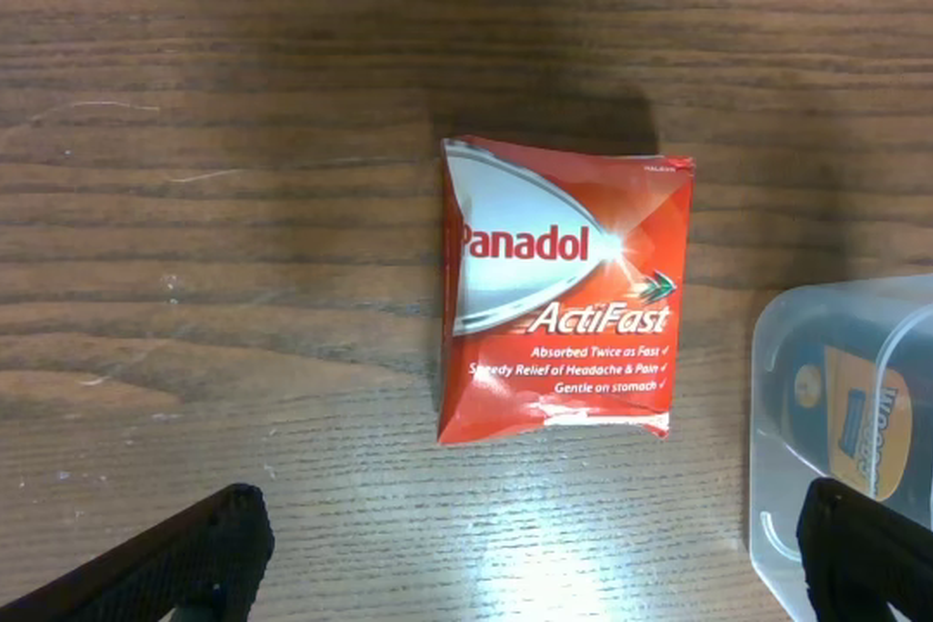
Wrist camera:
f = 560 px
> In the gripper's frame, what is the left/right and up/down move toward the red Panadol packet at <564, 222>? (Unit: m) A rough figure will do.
Right by 0.01 meters, up by 0.03 meters.
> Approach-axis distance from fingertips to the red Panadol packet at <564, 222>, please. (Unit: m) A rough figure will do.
Around 0.07 meters.
